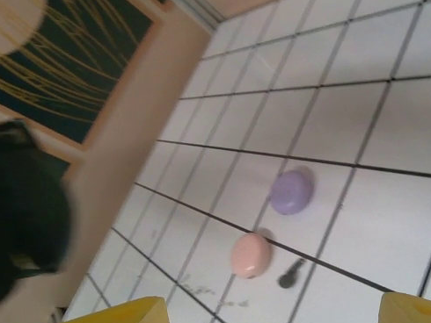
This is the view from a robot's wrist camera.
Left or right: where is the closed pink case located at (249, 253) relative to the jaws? The answer is left.
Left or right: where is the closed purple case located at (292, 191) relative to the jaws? The answer is right.
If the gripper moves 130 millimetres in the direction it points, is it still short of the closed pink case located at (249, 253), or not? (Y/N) Y.
